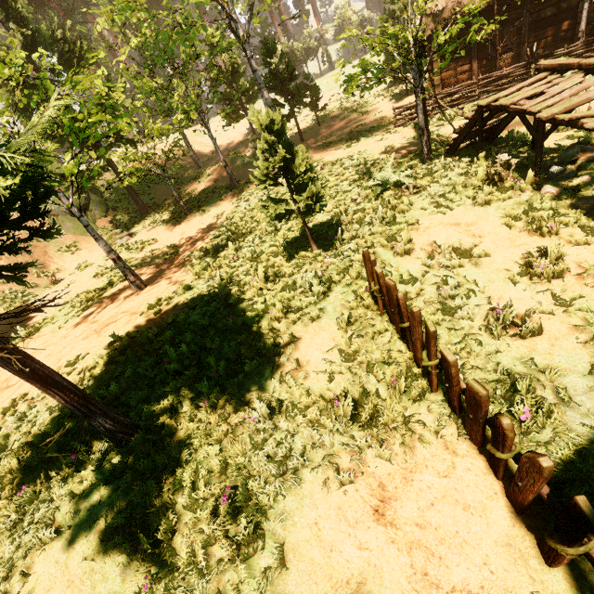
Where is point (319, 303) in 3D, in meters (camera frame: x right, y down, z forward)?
(0.49, 0.15, 6.45)

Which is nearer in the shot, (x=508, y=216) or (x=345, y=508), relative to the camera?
(x=345, y=508)

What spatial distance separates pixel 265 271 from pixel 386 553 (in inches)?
234

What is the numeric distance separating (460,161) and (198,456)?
10083 mm

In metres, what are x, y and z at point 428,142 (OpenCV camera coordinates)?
(4.31, -5.07, 9.75)

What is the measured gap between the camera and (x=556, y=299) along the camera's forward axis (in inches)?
191

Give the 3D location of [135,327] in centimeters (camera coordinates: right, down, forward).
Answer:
(-417, 78, 764)

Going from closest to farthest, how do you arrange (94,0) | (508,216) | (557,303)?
(557,303), (508,216), (94,0)

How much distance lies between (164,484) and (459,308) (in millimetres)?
5559

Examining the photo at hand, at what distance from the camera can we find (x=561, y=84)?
6227mm

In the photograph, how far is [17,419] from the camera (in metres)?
6.00

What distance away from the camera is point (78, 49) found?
16.2 meters

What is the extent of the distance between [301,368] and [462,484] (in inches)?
109

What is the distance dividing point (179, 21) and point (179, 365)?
1824cm

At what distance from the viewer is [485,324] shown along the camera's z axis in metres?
5.02

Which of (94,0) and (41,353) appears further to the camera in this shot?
(94,0)

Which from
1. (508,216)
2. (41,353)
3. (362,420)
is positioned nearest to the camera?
(362,420)

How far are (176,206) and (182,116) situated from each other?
7484mm

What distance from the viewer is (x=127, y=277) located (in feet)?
32.8

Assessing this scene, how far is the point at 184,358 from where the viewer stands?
5859 millimetres

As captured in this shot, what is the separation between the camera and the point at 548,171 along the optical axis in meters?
6.73

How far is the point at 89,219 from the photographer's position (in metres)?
21.8
